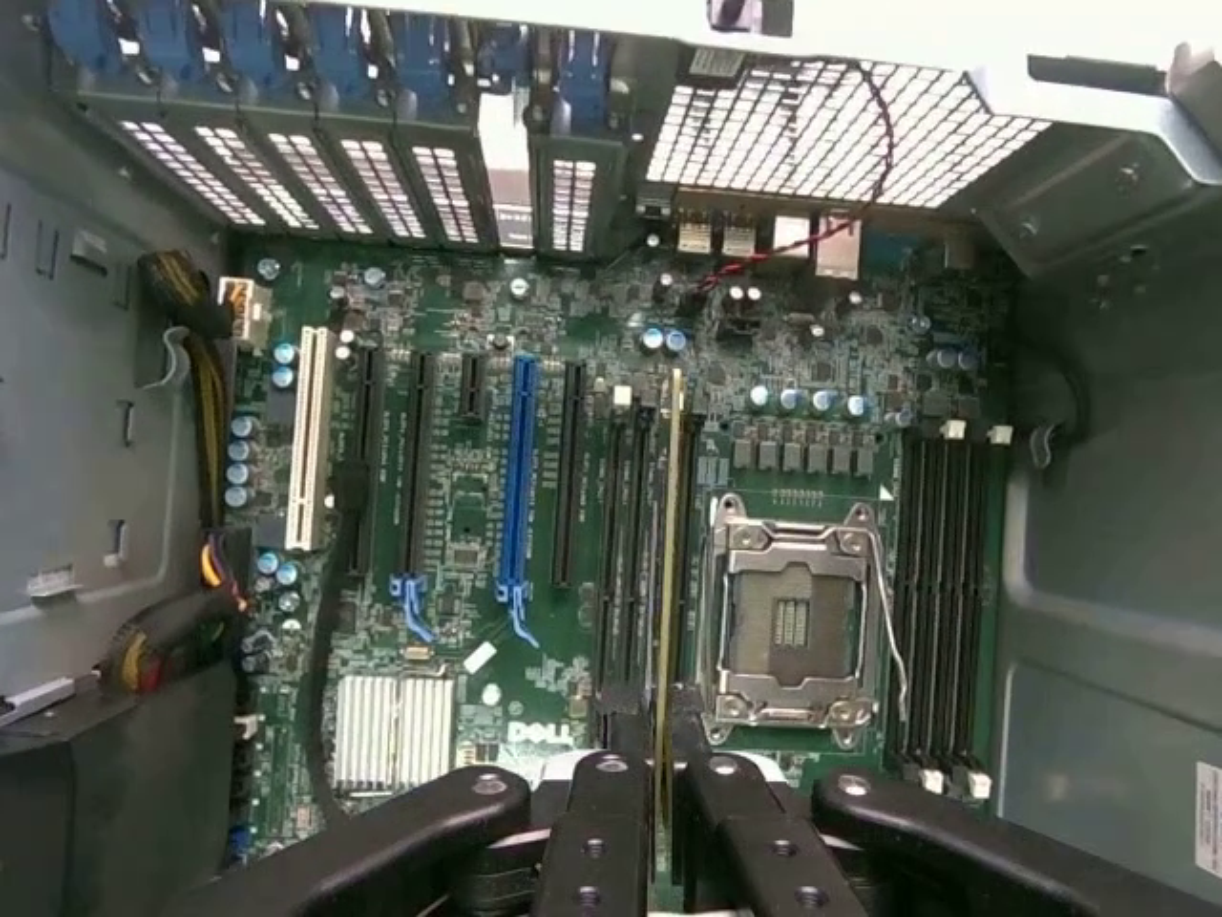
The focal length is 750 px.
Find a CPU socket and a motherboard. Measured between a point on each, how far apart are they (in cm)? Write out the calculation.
CPU socket: pixel (791, 600), depth ~ 31.3 cm
Motherboard: pixel (554, 488), depth ~ 30.9 cm
Gap across the image ~ 10.9 cm
Depth gap = 31.3 - 30.9 = 0.4 cm
Straight-line distance = sqrt(gap across the image**2 + depth gap**2) = sqrt(10.9**2 + 0.4**2) = 10.9 cm
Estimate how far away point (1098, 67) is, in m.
0.19
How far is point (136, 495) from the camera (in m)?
0.25
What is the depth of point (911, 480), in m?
0.32
